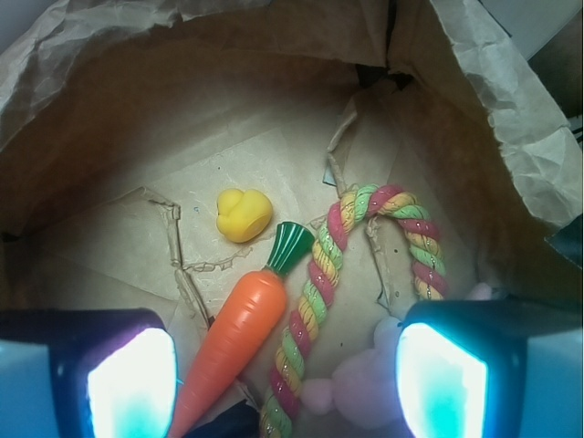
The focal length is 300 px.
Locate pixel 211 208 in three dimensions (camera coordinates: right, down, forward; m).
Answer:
(-0.040, -0.009, 0.181)

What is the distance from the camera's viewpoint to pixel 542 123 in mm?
83

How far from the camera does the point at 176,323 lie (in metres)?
0.169

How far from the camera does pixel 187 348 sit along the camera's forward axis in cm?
16.6

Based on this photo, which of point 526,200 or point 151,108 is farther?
point 151,108

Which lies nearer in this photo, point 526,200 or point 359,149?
point 526,200

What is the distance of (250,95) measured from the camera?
0.186m

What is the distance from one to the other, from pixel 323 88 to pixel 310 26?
6.9 centimetres

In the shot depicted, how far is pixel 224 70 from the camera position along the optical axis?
0.169 m

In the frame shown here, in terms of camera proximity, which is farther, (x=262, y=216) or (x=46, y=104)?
(x=262, y=216)

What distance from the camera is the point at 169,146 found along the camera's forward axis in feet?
0.607

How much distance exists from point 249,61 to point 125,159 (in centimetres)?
9.4

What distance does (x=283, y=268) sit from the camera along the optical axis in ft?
0.550

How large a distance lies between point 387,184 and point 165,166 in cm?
13.6

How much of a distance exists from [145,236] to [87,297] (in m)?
0.049

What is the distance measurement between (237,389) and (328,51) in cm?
17.9

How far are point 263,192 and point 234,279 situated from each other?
2.13 inches

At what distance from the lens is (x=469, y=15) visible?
77 millimetres

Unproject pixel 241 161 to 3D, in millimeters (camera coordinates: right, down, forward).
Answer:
(-22, -39, 186)

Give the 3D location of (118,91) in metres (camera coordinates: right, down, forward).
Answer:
(-0.076, -0.062, 0.138)

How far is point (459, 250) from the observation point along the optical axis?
0.172 meters
